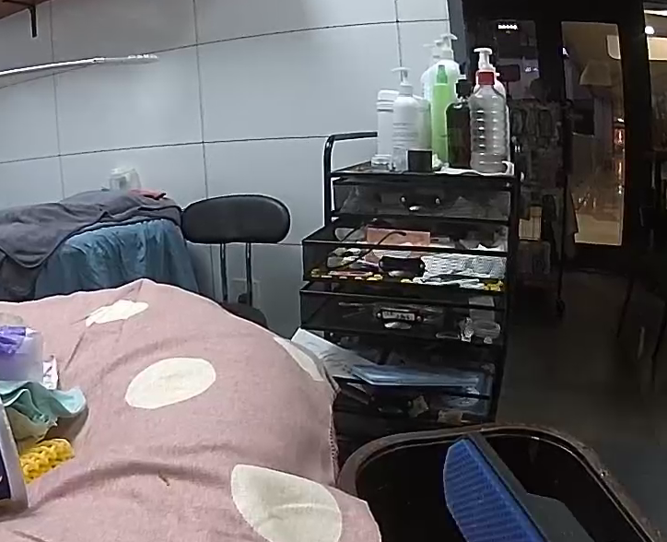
1. For this image, determine the depth of the point at (387, 17).
Looks like 138 cm.
2. Is the camera closer to the point at (356, 126) than to the point at (506, 407)? Yes or no?
yes
3. Which one's further back, the point at (527, 503) or the point at (372, 527)?
I'd go with the point at (372, 527).
4. Where along the depth axis is the point at (549, 385), counting from the camera?
Around 217 cm.
5. What distance separates the point at (399, 109) from the camera?
It's about 110 cm away.
6. Say how far the point at (527, 503) is from the point at (549, 385).
roughly 229 cm
7. The point at (372, 527) is how far from the point at (387, 17)?
The distance is about 135 cm.
